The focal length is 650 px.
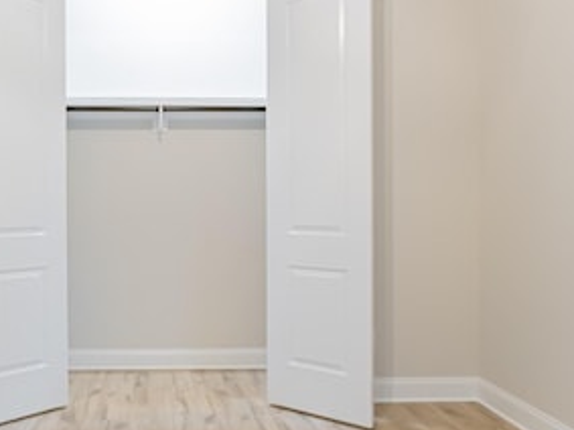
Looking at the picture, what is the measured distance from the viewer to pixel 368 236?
3.39 metres

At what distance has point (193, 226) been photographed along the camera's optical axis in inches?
170

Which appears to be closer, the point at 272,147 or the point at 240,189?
the point at 272,147

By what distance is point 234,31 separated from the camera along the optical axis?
4.46 meters

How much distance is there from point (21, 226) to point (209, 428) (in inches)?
55.6

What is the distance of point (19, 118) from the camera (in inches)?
127

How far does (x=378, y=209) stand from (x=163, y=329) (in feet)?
5.22

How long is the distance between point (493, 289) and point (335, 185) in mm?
1097

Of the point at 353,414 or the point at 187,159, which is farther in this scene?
the point at 187,159

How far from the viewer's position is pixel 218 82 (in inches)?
174

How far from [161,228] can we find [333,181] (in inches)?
53.6

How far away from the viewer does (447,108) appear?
3.95 metres

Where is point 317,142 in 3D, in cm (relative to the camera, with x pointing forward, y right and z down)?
(350, 14, -38)

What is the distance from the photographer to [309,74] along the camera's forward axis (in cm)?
351

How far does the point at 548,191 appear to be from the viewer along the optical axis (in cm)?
332

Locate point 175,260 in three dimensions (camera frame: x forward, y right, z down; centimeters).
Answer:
(428, -75, 30)

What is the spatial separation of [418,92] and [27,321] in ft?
8.31

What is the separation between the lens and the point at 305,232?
354 centimetres

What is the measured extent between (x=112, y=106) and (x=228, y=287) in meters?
1.41

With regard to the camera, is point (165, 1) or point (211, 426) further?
point (165, 1)

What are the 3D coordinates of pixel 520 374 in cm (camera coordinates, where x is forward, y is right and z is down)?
(358, 114, 80)
